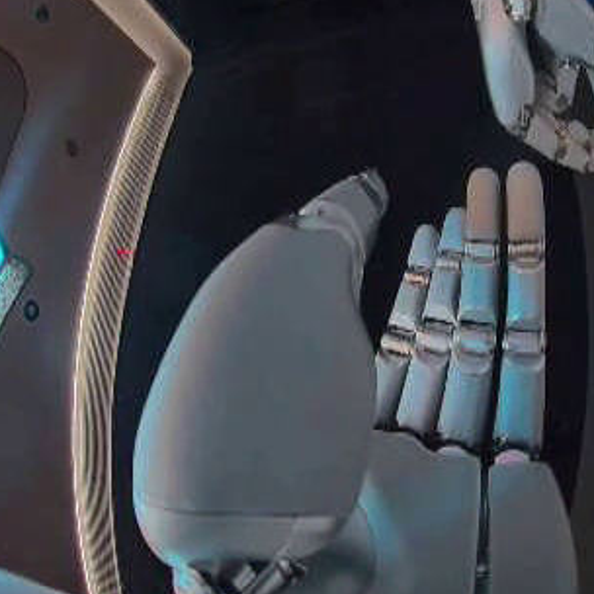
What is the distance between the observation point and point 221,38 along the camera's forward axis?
1250 millimetres

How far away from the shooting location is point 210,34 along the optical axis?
49.54 inches

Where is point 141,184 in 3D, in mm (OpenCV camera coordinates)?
(-763, -413, 1128)

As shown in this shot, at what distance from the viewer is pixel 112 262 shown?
1.041 meters

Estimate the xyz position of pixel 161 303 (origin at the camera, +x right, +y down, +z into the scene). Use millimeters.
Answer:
(-517, 26, 946)

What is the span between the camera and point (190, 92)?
4.002 feet

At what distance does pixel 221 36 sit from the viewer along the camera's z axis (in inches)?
49.44

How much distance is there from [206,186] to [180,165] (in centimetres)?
25.4

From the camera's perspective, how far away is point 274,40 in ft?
3.255

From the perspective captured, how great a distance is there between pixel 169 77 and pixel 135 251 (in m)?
0.807

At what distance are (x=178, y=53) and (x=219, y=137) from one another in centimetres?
72.9

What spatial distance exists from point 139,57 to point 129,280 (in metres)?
0.948

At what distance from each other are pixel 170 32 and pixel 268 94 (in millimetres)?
825

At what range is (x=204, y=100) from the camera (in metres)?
1.124

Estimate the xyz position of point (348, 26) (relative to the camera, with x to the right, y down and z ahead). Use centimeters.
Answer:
(17.0, -84.0, 79.8)

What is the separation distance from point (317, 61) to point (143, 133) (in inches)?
35.82

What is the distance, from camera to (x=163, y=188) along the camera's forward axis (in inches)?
43.43

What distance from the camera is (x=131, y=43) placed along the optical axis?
3.240 ft
